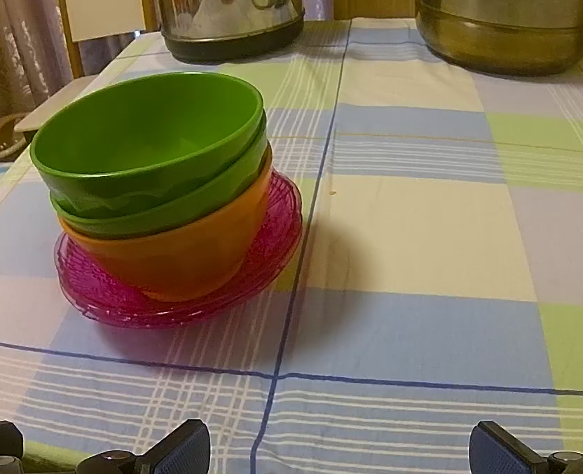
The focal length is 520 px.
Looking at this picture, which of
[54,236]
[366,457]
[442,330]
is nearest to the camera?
[366,457]

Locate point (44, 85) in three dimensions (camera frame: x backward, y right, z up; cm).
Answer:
(-195.2, -102.9, 64.9)

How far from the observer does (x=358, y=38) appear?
0.763m

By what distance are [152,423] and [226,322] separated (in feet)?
0.291

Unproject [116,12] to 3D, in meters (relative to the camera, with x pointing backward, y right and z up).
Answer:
(-1.648, -0.617, 0.795)

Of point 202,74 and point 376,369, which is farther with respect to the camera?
point 202,74

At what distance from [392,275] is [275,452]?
0.509ft

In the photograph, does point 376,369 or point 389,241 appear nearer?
point 376,369

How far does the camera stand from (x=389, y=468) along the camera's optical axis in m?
0.256

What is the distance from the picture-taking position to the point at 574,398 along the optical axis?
0.879 ft

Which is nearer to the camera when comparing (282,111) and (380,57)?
(282,111)

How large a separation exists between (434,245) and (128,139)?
24.4cm

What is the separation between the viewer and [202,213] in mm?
290

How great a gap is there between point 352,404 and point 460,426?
0.209 ft

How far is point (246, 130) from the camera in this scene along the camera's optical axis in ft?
0.936

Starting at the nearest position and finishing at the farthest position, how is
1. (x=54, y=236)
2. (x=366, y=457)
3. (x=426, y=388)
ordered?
1. (x=366, y=457)
2. (x=426, y=388)
3. (x=54, y=236)

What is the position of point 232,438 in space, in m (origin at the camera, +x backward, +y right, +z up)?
(-0.281, -0.035, -0.113)

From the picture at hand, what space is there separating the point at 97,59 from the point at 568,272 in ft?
6.241

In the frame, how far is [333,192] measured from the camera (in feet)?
1.498

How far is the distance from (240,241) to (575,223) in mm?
274

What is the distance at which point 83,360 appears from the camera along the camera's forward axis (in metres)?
0.340

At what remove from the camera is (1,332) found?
14.61 inches

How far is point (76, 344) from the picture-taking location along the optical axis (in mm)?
353
